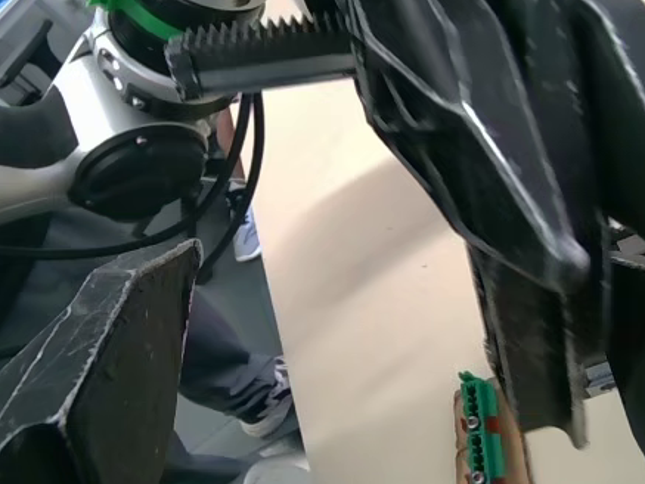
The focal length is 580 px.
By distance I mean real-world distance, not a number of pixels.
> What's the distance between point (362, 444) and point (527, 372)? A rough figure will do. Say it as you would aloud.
Eight inches.
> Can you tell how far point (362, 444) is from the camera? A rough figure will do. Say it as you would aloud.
Eleven inches.
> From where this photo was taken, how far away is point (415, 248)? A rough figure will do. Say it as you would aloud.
Thirteen inches.
